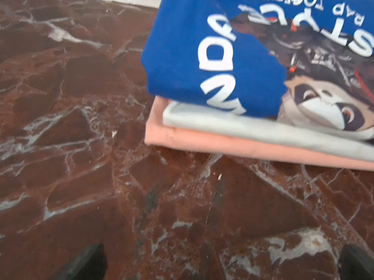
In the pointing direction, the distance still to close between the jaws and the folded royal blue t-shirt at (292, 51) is 6.4 inches.
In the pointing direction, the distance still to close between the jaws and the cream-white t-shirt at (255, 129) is 4.3 inches.
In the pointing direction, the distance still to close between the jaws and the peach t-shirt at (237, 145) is 4.5 inches.
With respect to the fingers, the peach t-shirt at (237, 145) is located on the right.
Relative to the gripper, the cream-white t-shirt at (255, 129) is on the right.
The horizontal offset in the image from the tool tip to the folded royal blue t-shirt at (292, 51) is 2.8 inches right.
